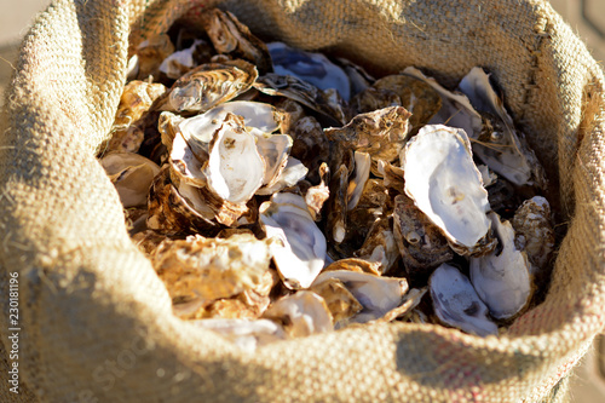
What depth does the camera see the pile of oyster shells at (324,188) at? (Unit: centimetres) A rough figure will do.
54 centimeters.
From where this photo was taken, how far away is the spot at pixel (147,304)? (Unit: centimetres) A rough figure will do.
42 centimeters.
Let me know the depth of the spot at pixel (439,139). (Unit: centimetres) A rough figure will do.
54 centimeters.
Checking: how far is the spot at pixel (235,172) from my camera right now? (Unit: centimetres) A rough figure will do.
54 centimeters.
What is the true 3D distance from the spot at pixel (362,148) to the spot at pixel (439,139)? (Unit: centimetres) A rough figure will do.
5 centimeters.
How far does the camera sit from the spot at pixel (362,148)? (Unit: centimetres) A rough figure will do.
55 centimeters.
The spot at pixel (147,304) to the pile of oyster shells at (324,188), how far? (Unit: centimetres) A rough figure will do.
17 centimeters.
